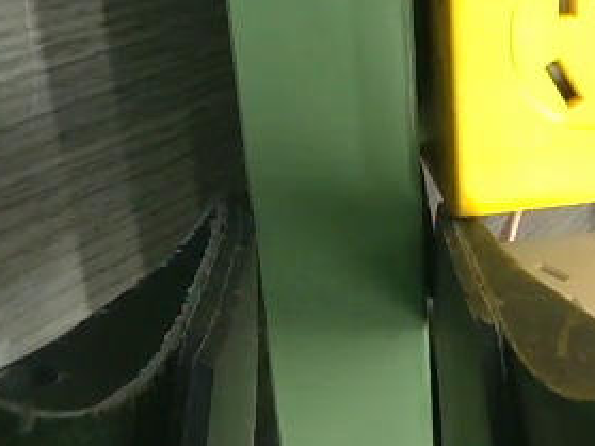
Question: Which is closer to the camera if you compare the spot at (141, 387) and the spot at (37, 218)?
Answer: The spot at (141, 387).

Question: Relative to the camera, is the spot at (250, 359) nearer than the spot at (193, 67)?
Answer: Yes.

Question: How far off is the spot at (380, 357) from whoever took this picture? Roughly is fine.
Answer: About 14cm.

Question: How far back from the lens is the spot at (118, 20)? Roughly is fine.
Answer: About 15cm.

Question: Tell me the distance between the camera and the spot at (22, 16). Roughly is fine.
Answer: About 13cm.

